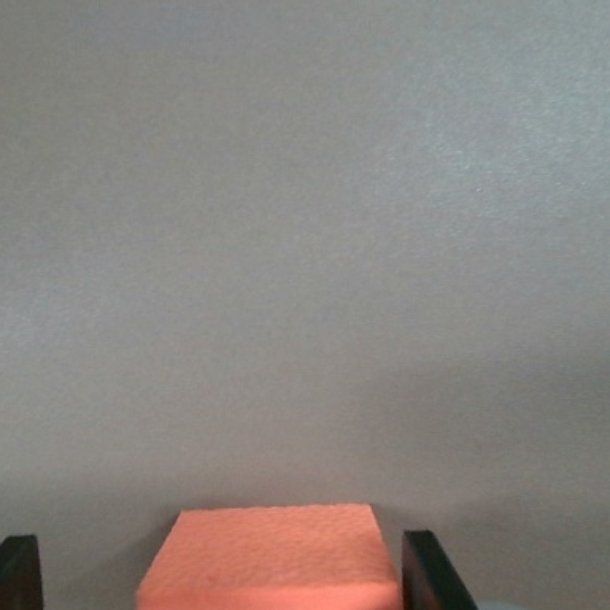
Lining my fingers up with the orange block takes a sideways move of 1.1 cm to the right.
